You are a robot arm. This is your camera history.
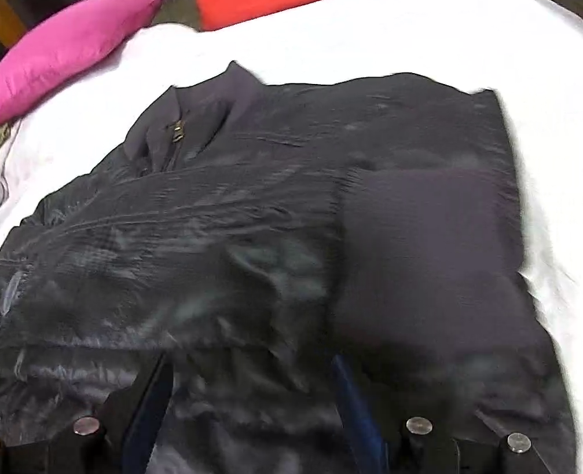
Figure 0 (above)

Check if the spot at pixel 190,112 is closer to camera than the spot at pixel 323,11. yep
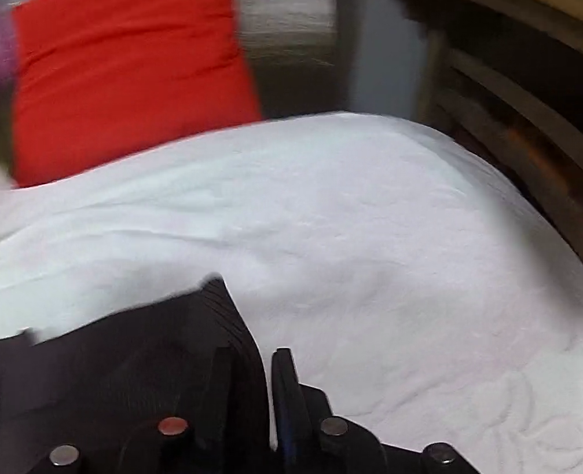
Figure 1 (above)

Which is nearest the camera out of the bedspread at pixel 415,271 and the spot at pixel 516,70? the bedspread at pixel 415,271
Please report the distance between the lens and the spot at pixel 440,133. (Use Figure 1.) 0.503 m
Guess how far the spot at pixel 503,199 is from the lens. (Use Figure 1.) 0.373 m
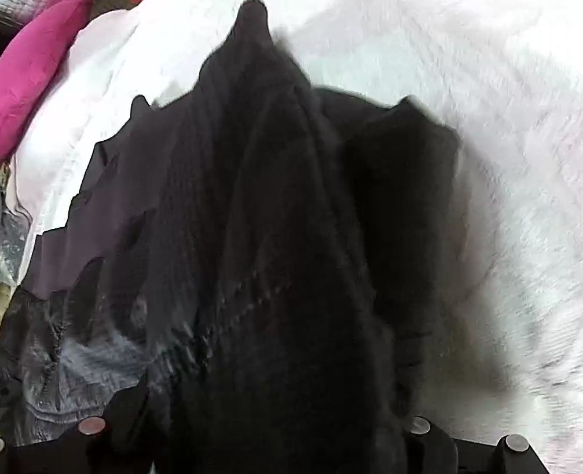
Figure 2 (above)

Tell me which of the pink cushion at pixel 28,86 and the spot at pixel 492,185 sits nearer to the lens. the spot at pixel 492,185
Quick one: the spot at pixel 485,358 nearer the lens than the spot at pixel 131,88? yep
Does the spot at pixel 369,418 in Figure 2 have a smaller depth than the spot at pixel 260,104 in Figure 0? yep
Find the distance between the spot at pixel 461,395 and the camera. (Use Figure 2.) 0.112 m
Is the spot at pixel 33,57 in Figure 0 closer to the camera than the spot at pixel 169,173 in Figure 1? nope
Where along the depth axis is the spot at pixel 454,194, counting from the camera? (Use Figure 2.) 0.135 m
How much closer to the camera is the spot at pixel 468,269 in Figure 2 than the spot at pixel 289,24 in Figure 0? 0.342 m
